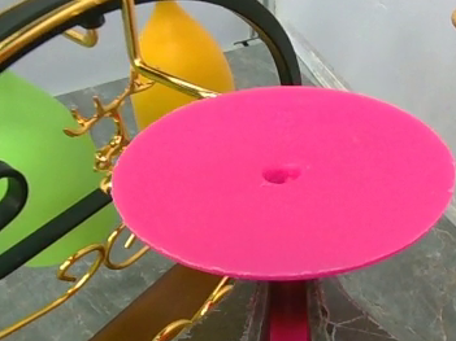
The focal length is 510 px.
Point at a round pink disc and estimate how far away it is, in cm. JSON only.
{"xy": [279, 182], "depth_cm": 11.6}
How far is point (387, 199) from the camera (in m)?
0.104
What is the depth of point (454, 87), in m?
0.438
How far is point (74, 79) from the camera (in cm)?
64.9
